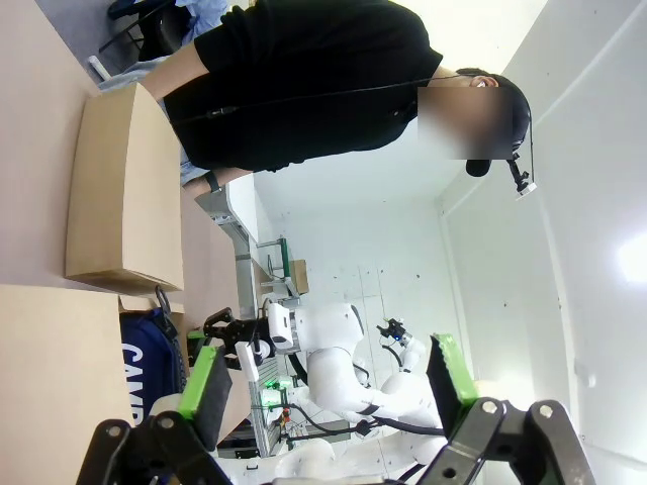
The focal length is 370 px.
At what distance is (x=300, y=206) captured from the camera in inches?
151.68

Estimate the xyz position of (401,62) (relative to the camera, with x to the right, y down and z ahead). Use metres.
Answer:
(0.164, -0.389, 0.691)

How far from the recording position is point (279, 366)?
2.69 metres

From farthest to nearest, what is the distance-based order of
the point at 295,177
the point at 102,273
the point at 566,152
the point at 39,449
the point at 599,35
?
the point at 295,177
the point at 566,152
the point at 599,35
the point at 102,273
the point at 39,449

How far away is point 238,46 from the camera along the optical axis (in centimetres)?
62.6

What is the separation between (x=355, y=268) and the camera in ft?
12.35

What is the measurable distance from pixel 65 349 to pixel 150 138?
0.29 meters

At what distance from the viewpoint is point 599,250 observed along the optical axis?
5.604 ft

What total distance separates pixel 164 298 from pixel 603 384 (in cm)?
233.3

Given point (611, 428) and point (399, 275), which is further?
point (399, 275)

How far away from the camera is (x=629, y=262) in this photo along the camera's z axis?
1.48 m

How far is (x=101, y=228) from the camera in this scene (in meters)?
0.34

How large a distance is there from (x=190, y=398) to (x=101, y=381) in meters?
0.24

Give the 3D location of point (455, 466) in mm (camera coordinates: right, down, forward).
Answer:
(31, 51, 72)

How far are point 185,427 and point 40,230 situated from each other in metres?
0.34

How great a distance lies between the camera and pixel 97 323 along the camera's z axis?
0.930ft

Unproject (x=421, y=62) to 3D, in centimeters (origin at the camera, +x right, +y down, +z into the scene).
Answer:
(21.1, -40.0, 70.4)

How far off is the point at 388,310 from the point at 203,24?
3.01 m

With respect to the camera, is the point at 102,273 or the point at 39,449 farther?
the point at 102,273

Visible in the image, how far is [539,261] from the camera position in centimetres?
232.1

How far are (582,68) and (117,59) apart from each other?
8.806 feet

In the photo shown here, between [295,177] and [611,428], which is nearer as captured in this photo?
[611,428]

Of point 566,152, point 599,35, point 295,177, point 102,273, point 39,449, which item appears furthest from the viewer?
point 295,177
